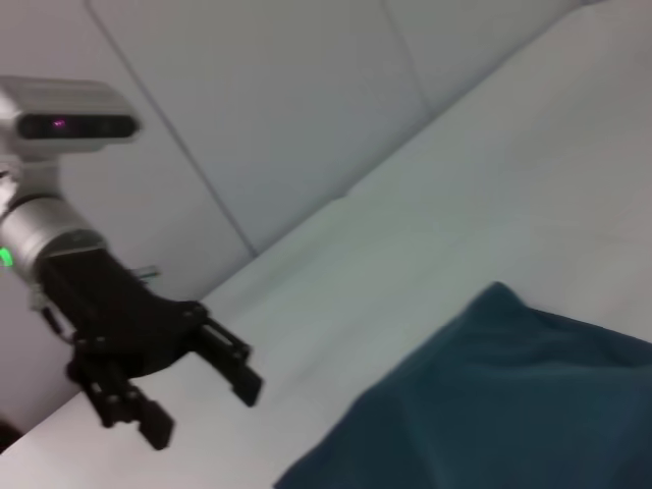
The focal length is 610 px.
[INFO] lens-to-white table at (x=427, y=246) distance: 68.5 centimeters
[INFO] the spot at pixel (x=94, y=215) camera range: 81.4 centimeters
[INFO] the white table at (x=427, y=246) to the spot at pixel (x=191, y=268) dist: 37.3 centimeters
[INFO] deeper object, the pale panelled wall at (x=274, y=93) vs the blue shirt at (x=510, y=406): The pale panelled wall
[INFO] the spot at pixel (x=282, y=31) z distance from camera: 89.1 centimeters
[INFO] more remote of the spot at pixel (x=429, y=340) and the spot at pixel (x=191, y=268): The spot at pixel (x=191, y=268)
